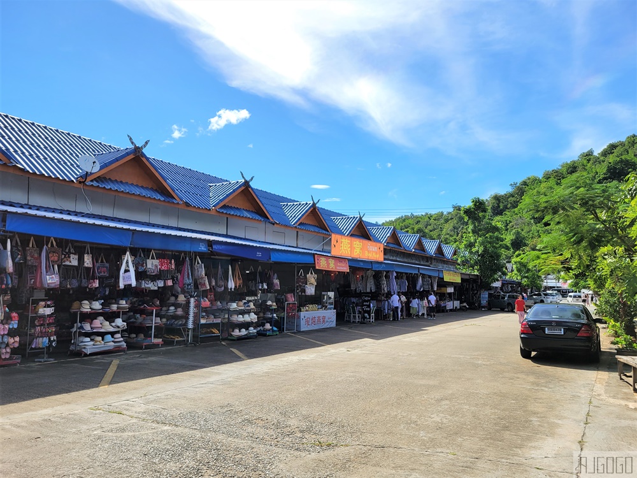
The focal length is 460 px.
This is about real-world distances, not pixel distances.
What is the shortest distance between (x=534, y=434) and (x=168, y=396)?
5.48 meters

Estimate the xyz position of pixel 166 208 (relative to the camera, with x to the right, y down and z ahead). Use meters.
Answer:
(-5.47, -1.09, 16.62)

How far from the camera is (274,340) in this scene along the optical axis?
1543cm

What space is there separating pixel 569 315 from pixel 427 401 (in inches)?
248

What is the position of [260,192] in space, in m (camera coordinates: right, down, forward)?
(-3.13, -2.48, 24.81)

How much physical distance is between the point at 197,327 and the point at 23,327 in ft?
15.8

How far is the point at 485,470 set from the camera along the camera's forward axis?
4.72 m

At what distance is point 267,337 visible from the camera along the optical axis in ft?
53.4

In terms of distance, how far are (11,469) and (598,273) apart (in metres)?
16.7

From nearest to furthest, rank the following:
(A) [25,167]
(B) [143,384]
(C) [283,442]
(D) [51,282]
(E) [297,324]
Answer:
(C) [283,442] < (B) [143,384] < (D) [51,282] < (A) [25,167] < (E) [297,324]

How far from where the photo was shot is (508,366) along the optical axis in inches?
439

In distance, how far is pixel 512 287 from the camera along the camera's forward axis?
6022 centimetres

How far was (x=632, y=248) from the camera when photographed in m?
10.3

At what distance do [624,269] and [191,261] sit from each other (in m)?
11.2

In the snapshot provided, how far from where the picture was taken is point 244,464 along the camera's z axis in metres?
4.76

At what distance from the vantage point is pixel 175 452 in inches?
198

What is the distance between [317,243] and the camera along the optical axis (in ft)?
82.8

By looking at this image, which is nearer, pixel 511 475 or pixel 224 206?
pixel 511 475

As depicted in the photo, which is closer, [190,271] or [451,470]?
[451,470]

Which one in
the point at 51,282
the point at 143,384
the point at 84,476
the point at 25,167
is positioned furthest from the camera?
the point at 25,167

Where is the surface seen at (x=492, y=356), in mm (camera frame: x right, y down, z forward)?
(4791, 3232, 12703)

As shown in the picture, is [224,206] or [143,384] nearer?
[143,384]

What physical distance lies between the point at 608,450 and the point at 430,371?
4.98m
